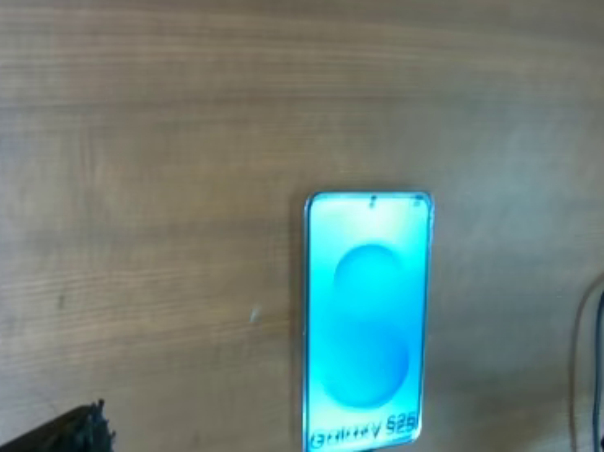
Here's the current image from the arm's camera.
the phone observed depth: 0.274 meters
the phone overall length: 0.145 meters
